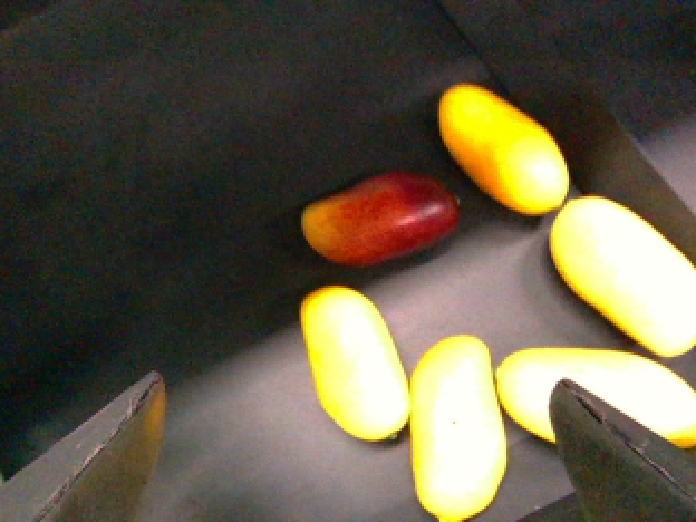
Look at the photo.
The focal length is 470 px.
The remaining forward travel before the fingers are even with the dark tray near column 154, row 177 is 14.3 inches.
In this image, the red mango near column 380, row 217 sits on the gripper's right.
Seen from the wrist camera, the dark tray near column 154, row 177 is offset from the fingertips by 6.5 inches to the left.
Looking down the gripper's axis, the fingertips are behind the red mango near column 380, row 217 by 10.0 inches.
